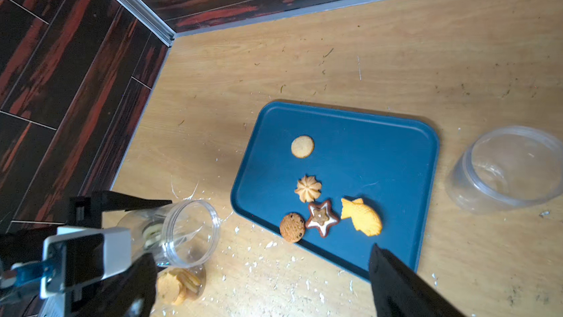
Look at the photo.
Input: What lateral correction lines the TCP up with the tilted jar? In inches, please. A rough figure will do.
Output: Around 3 inches left.
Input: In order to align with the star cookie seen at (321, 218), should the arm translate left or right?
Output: Going by the photo, right.
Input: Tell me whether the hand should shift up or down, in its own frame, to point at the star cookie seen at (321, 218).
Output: In the gripper's frame, the vertical direction toward the star cookie seen at (321, 218) is down.
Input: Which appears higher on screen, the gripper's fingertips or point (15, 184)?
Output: Point (15, 184) is higher in the 2D image.
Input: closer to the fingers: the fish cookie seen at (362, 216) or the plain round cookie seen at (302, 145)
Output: The fish cookie — that one's closer.
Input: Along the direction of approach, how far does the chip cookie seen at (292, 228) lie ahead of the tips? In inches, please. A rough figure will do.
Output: Around 8 inches to go.
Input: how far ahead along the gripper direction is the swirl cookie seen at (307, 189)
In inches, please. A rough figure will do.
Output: Around 9 inches forward.
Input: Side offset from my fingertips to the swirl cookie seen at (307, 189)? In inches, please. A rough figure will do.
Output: 3 inches right, roughly.
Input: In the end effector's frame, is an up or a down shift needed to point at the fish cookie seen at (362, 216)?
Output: In the gripper's own frame, the vertical direction toward the fish cookie seen at (362, 216) is down.
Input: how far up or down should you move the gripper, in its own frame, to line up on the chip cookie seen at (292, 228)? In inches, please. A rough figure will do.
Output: The up/down move of the end effector in its own frame that lines it up with the chip cookie seen at (292, 228) is 8 inches down.
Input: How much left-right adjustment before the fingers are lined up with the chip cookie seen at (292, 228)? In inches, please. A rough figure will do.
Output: 2 inches right or so.
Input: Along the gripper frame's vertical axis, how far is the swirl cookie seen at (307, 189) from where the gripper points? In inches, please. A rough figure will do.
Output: In the tool frame, the vertical correction needed to align with the swirl cookie seen at (307, 189) is 6 inches down.
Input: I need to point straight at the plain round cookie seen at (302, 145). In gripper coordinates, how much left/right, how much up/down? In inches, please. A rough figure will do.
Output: It's 3 inches right and 4 inches down in the gripper's frame.
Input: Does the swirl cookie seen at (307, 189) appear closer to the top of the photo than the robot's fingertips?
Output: Yes.
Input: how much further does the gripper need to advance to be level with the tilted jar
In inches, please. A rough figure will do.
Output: Still 4 inches.
